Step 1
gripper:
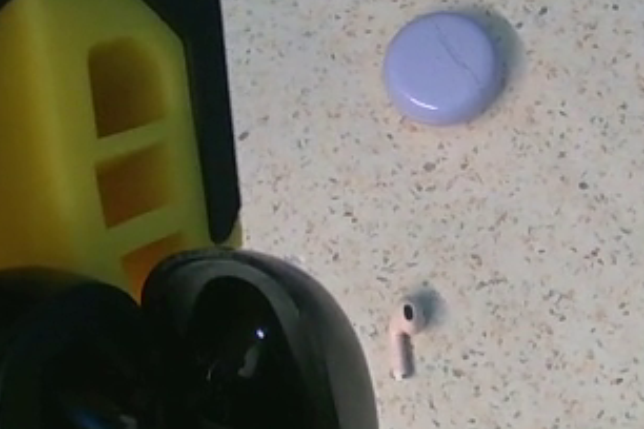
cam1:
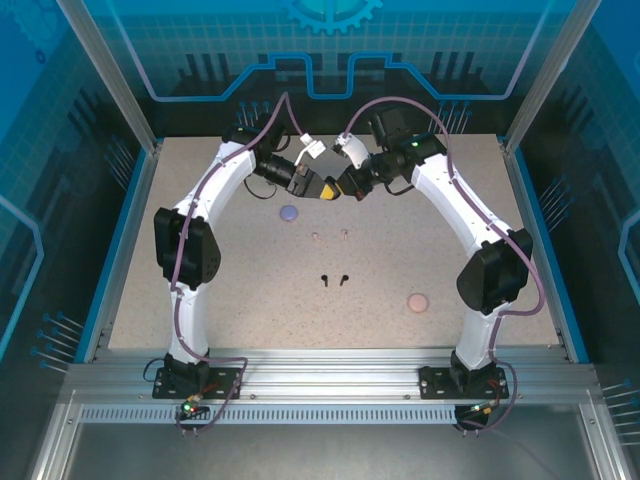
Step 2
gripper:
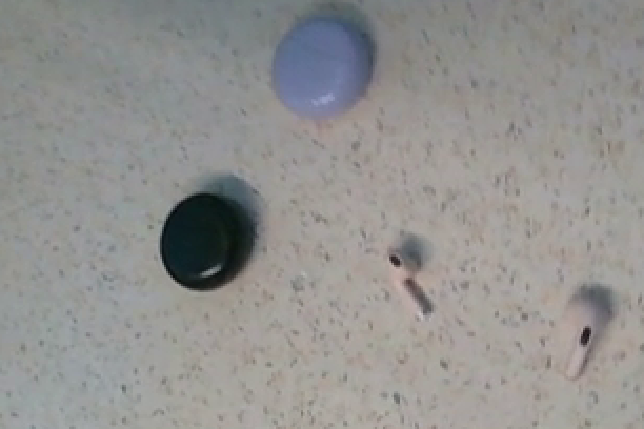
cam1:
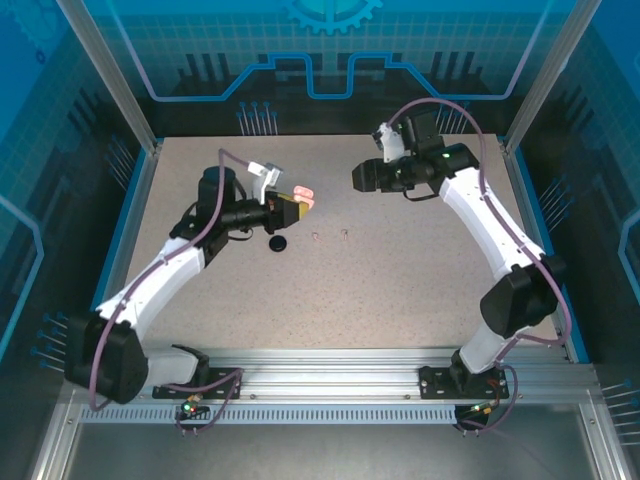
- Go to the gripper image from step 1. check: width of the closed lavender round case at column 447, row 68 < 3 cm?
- No.
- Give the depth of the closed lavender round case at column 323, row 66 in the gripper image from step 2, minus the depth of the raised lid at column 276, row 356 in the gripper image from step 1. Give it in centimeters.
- 30.3 cm.
